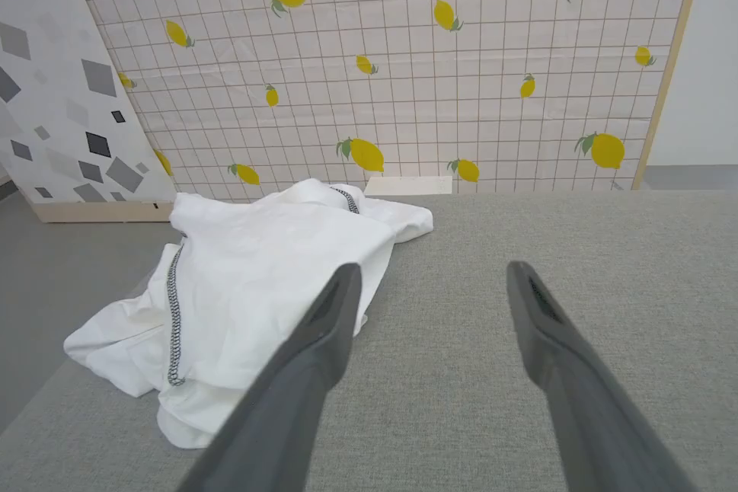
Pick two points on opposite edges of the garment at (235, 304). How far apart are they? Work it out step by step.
True span ≈ 20.0 cm
Edge pixels: (159, 402), (329, 184)
Apparent span = √((329 - 159)² + (402 - 184)²) = 276 px
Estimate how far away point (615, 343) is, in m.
0.248
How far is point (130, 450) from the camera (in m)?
0.222
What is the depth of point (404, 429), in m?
0.217
